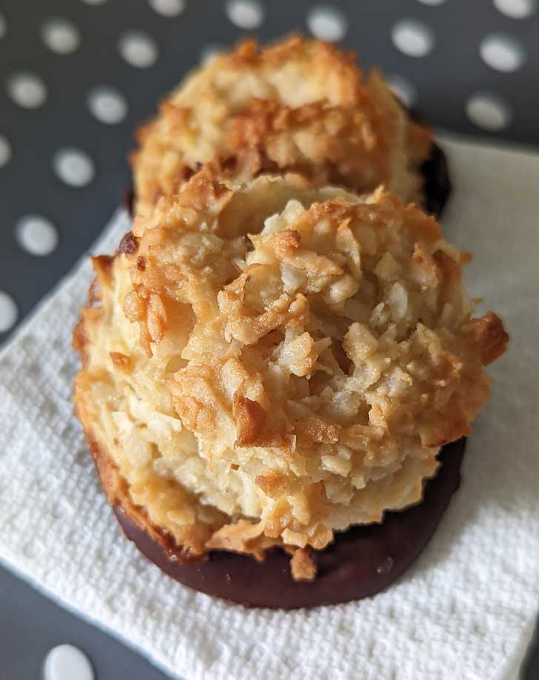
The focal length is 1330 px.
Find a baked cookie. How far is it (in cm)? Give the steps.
Pixel: (275, 366)
Opposite edges: (95, 458), (459, 277)
Size in pixels = √((459 − 95)² + (458 − 277)²) = 407 px
True size ≈ 5.0 cm
Depth = focal length × true size ÷ size in pixels = 1330 × 5.0 ÷ 407 = 16.3 cm
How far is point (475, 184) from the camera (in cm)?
21.2
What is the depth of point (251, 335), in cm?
15.8
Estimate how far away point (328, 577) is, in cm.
17.7
